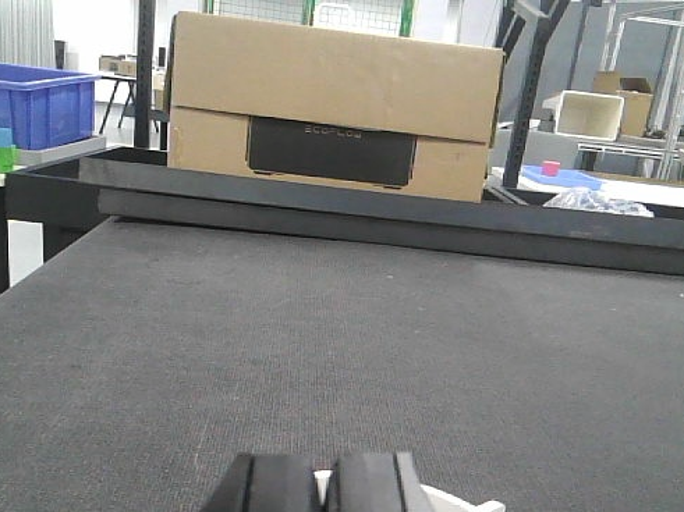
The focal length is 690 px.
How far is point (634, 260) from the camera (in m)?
0.996
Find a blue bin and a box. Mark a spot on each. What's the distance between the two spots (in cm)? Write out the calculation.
Blue bin: pixel (45, 103), depth: about 152.9 cm
Box: pixel (277, 100), depth: about 95.2 cm
Difference across the image: about 56.3 cm
Depth difference = 152.9 - 95.2 = 57.7 cm
Total distance = sqrt(difference across the image^2 + depth difference^2) = sqrt(56.3^2 + 57.7^2) = 80.6 cm
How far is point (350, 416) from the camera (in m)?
0.490
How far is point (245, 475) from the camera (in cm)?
9.9
